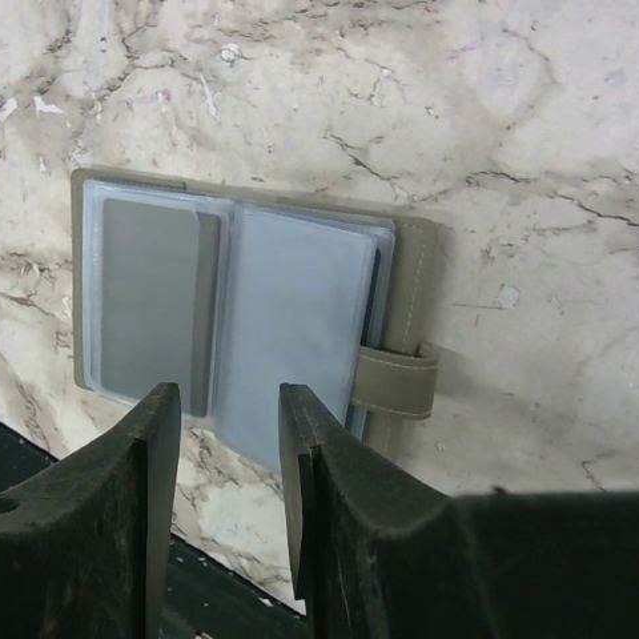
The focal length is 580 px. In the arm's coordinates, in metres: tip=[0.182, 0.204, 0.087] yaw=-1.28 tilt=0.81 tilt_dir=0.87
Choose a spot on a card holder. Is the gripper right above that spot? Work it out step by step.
Card holder: at (246, 286)
Spot straight below the gripper: (314, 347)
Error right in the picture ≈ -0.030 m
Error up in the picture ≈ 0.018 m
Picture right, in the arm's axes = (cos(yaw), sin(yaw)) = (cos(-1.28), sin(-1.28)) = (0.287, -0.958)
Picture up, in the arm's axes = (-sin(yaw), cos(yaw)) = (0.958, 0.287)
Move = error right · picture right + error up · picture up = -0.030 · (0.287, -0.958) + 0.018 · (0.958, 0.287) = (0.009, 0.034) m
Goal = tip + move = (0.182, 0.204) + (0.009, 0.034) = (0.191, 0.238) m
Length of the move = √(0.009² + 0.034²) = 0.035 m
Lined up (within 0.02 m)? 0.035 ≥ 0.02, so no
